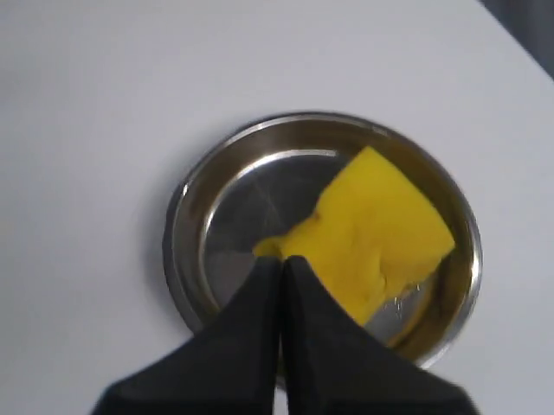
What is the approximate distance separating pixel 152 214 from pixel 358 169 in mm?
177

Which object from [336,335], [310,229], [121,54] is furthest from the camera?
[121,54]

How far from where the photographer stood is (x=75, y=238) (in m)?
0.354

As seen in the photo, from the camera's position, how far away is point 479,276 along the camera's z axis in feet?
1.005

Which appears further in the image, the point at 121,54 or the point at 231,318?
the point at 121,54

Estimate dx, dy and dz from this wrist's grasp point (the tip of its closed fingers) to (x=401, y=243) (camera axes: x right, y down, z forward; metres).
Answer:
(0.083, 0.002, 0.171)

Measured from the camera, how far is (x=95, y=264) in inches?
13.53

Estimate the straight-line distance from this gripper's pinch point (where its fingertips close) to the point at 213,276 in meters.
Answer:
0.225

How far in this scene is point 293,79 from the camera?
17.41 inches

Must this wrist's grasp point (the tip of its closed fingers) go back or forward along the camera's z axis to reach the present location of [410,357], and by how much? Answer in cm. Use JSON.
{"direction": "forward", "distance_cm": 16.7}

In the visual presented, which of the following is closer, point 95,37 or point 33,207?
point 33,207

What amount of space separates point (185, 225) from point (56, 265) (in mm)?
108

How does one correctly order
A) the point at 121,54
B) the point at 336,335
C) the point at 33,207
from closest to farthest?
the point at 336,335
the point at 33,207
the point at 121,54

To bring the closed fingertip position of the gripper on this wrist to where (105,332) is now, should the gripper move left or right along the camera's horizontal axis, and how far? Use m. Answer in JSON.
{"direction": "left", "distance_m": 0.128}

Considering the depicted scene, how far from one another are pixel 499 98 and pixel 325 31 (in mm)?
195

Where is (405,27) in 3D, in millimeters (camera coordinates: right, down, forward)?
(146, -185, 484)

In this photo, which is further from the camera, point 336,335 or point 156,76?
point 156,76

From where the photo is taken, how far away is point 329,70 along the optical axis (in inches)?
17.67

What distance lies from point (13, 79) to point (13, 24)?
0.085 m

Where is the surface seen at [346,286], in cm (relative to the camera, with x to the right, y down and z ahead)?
(4.5, 6.1, 27.5)

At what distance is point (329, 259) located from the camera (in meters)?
0.281

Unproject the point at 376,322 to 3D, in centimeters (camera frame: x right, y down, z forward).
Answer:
(7.5, 9.8, 32.1)

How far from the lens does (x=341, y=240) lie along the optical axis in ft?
0.946

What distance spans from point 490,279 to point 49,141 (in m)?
0.403

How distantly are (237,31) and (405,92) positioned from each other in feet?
0.637

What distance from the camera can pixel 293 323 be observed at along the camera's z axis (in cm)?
8.6

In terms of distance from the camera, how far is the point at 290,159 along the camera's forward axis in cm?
38.7
